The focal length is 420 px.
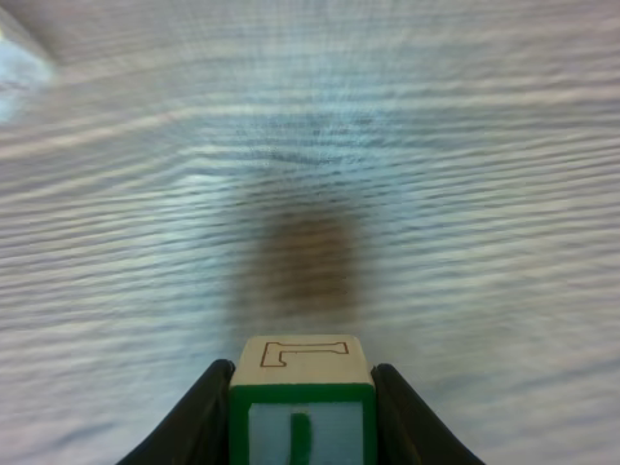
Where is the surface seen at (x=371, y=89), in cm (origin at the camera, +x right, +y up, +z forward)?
(2.1, 4.9, 14.3)

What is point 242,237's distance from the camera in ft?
0.475

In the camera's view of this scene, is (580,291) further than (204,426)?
Yes

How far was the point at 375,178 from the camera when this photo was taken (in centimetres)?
14.4

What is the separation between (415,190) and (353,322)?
0.165ft

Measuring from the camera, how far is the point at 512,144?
5.64 inches

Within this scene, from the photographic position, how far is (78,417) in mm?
147

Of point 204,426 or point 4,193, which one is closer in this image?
point 204,426

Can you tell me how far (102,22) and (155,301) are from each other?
9.7 cm

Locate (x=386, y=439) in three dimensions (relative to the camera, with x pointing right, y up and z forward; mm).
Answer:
(14, -38, 76)

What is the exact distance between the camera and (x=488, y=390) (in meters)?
0.146

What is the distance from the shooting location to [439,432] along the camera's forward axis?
6.3cm

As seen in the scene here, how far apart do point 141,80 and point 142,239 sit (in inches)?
2.14

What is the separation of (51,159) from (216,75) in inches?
2.51

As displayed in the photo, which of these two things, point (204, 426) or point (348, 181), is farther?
point (348, 181)

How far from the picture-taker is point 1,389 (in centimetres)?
14.7

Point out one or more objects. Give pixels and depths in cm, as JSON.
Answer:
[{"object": "small cube", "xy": [300, 403], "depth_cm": 7.5}]

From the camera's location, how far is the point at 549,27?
14.2cm
